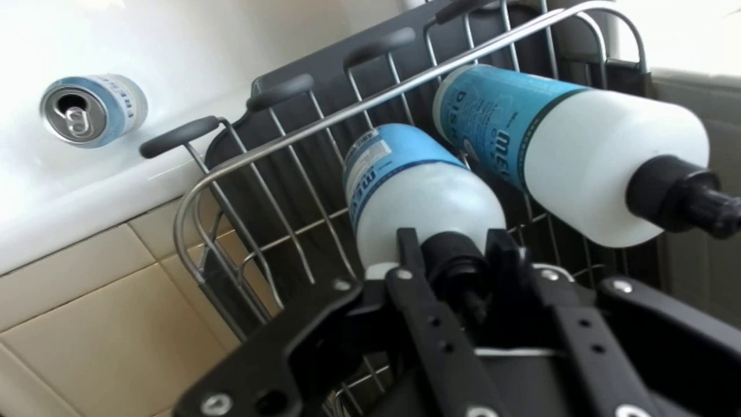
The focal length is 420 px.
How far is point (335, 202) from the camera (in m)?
0.342
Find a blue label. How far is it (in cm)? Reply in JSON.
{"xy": [498, 102], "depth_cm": 24.1}
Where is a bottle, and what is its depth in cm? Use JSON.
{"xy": [564, 136], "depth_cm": 18.8}
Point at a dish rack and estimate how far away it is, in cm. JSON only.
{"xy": [363, 83], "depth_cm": 31.2}
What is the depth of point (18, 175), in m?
0.461
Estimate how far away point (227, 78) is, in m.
0.507
